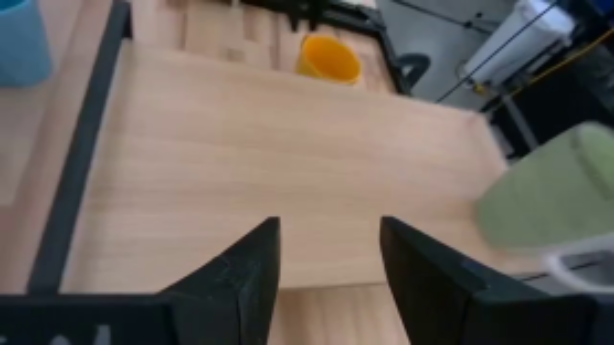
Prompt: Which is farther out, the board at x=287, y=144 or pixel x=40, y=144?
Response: pixel x=40, y=144

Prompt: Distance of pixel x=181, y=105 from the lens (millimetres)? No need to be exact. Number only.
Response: 236

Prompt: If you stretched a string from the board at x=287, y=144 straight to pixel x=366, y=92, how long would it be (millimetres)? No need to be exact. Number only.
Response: 128

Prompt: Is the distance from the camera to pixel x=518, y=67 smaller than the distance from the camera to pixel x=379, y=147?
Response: no

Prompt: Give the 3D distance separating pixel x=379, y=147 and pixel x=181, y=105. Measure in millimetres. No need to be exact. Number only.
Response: 180

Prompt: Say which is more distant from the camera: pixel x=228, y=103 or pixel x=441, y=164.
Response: pixel x=441, y=164

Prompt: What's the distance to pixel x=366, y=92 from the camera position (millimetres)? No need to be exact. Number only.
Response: 333

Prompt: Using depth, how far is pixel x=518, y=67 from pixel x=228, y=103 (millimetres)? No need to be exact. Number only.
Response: 3067

